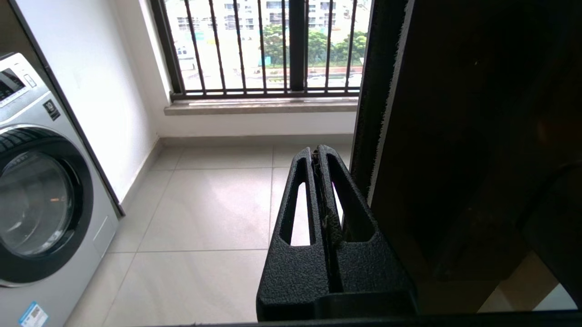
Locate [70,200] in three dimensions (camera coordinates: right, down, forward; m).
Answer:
(-0.840, 0.138, 1.122)

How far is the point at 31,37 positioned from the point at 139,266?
0.97m

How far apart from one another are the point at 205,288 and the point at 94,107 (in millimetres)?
960

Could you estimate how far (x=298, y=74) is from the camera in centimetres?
186.0

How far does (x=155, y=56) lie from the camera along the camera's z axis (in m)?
1.70

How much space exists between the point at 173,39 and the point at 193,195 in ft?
3.07

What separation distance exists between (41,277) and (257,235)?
2.639ft

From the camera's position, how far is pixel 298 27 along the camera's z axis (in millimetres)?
1680

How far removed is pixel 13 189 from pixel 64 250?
0.28m

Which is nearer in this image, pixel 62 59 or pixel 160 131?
pixel 62 59

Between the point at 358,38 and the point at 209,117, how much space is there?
1.04 metres

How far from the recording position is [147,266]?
130.8cm

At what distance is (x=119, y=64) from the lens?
1.56 meters

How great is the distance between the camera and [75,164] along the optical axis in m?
1.13

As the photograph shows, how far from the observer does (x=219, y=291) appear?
1204mm

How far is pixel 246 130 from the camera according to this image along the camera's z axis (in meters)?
1.98

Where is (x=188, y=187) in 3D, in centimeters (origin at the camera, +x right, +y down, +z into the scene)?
(-58.5, 13.0, 171.1)

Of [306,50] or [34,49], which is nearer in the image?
[34,49]

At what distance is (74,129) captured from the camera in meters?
1.18

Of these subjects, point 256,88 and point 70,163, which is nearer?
point 70,163

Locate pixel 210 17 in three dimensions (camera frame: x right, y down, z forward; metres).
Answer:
(-0.447, -0.834, 1.653)
